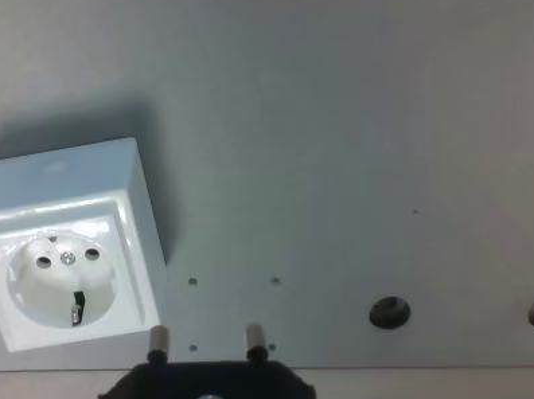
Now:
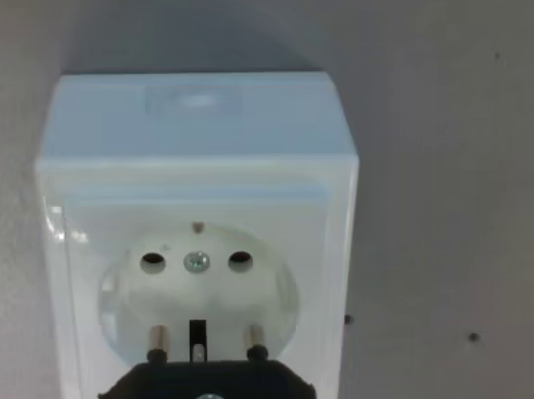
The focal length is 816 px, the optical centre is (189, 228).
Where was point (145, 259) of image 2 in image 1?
[39, 261]
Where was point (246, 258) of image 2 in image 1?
[95, 252]
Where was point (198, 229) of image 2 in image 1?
[53, 240]
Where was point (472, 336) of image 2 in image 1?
[275, 280]
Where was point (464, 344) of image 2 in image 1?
[270, 286]
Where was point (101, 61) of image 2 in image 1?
[3, 152]
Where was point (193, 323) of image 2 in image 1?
[76, 293]
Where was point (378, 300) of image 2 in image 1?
[207, 266]
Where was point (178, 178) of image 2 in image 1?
[35, 215]
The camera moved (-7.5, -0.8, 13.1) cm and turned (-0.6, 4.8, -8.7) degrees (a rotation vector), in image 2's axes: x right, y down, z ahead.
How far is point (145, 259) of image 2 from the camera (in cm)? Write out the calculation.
In image 1: (39, 261)
Lens distortion: small
With the camera's turn undone = (39, 261) rotated by (0.6, -4.8, 8.7) degrees = (-35, 224)
Shift in x = -35 - 145 = -180 px
Pixels from centre = -35 - 189 = -224 px
Depth = (focal length · move right - pixels from centre · move ahead) / shift = (816 · (-7.5) - (-224) · 13.1) / (-180) = (-6120 - (-2934.4)) / (-180) = -3185.6 / (-180) = 17.7 cm
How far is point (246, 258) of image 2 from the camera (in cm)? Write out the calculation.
In image 1: (95, 252)
Lens distortion: small
With the camera's turn undone = (95, 252) rotated by (0.6, -4.8, 8.7) degrees = (23, 224)
Shift in x = 23 - 246 = -223 px
Pixels from centre = 23 - 189 = -166 px
Depth = (focal length · move right - pixels from centre · move ahead) / shift = (816 · (-7.5) - (-166) · 13.1) / (-223) = (-6120 - (-2174.6)) / (-223) = -3945.4 / (-223) = 17.7 cm
